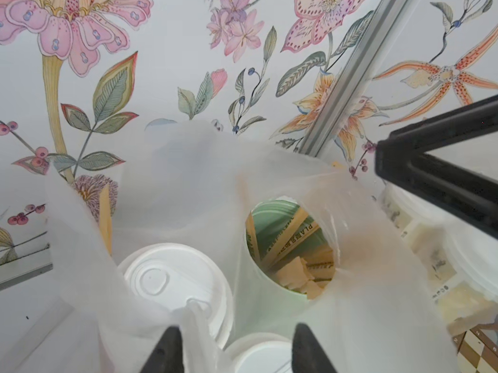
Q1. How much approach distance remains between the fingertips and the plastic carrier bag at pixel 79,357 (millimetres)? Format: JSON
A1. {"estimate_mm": 144}

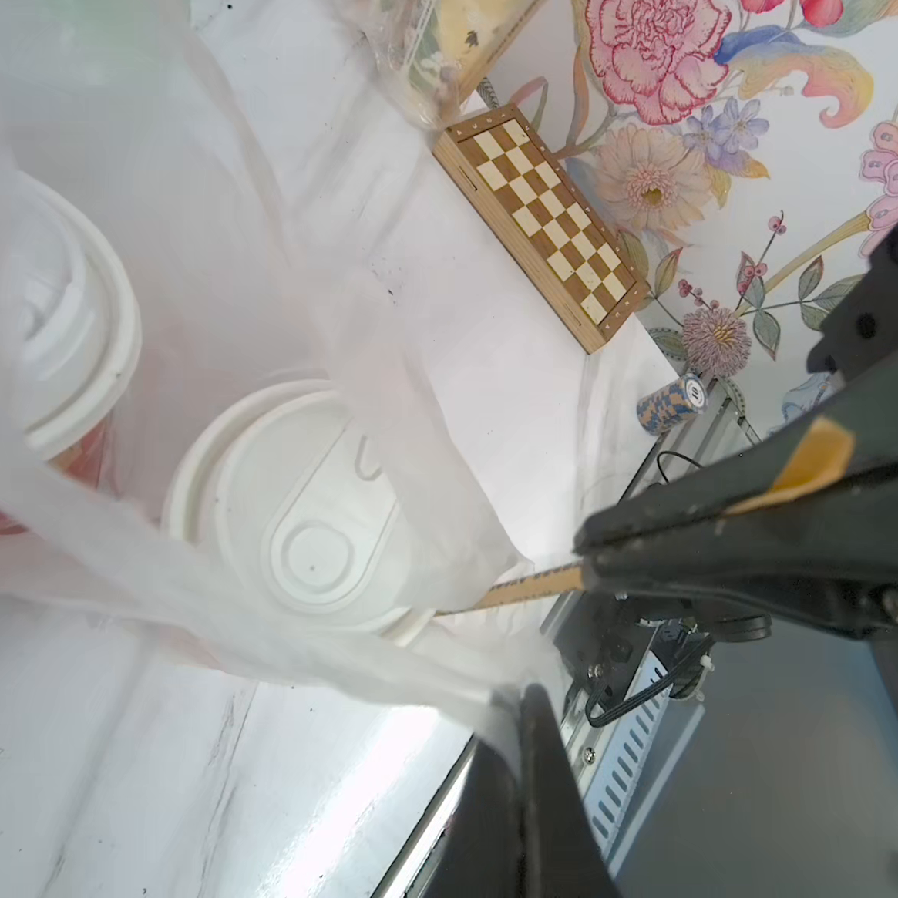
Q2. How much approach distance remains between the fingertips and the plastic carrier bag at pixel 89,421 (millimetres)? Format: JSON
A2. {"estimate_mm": 42}

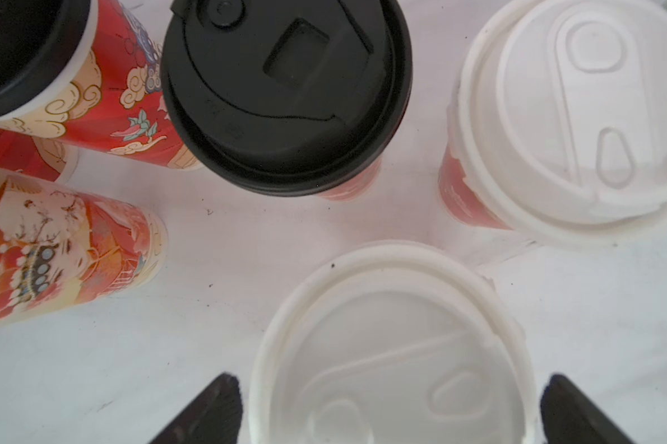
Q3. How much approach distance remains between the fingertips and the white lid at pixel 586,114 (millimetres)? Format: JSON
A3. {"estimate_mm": 52}

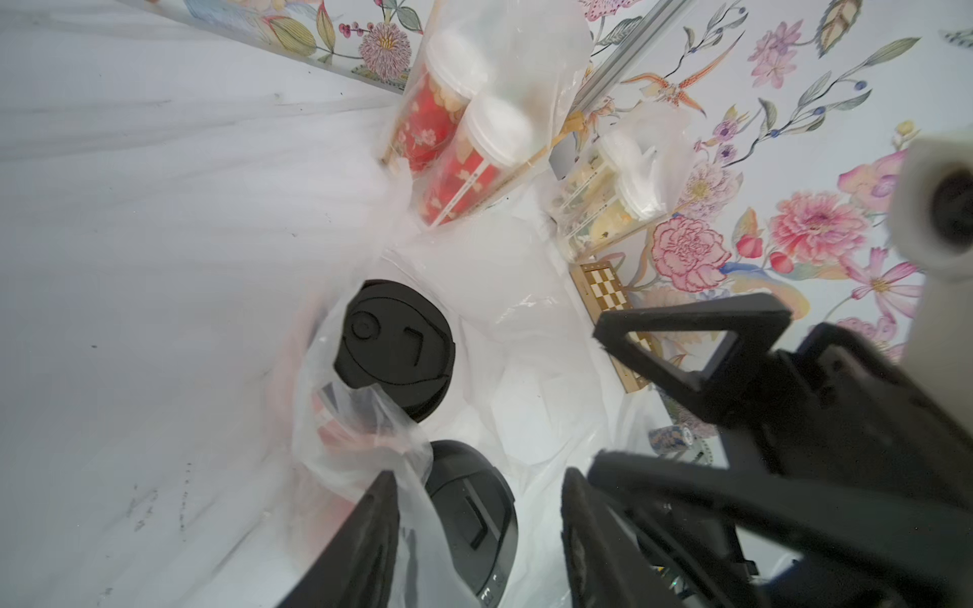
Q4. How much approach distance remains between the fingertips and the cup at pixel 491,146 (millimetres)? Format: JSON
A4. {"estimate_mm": 341}

